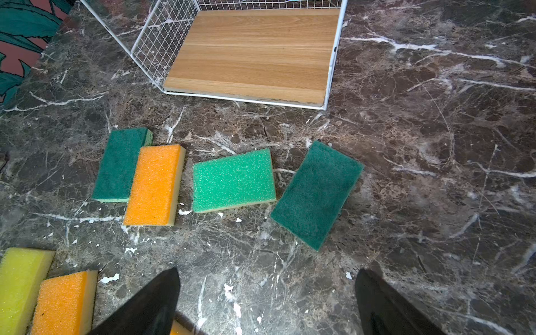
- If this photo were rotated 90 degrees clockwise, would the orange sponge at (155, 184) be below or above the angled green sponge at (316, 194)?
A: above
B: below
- A
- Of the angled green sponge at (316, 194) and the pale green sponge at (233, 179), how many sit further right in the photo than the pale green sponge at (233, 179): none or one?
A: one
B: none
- A
